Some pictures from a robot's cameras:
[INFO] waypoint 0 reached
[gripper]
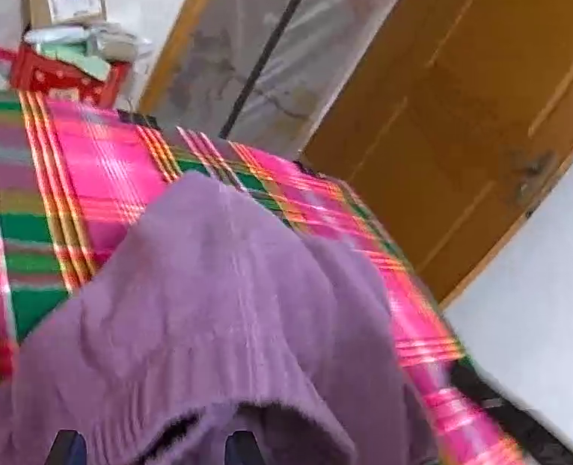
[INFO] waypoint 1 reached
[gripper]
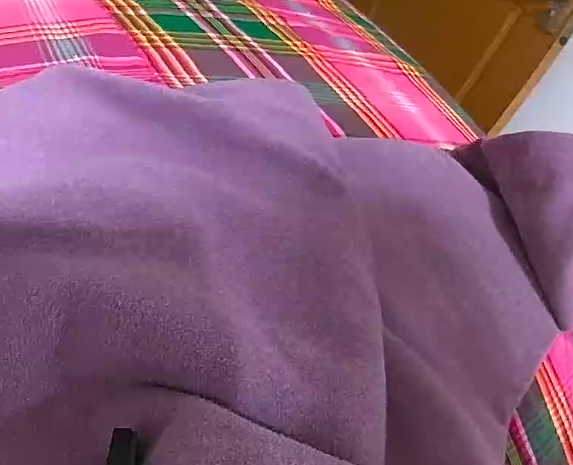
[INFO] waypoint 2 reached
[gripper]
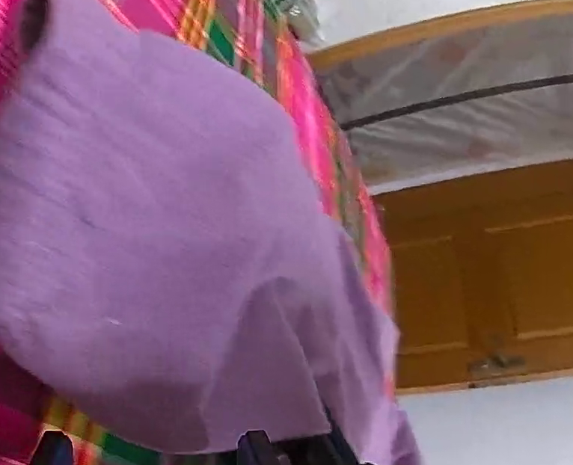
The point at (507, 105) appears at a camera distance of 1.78 m.
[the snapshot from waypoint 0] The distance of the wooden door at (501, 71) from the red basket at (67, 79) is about 1.23 m.
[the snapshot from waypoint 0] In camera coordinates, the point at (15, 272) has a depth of 0.25 m.
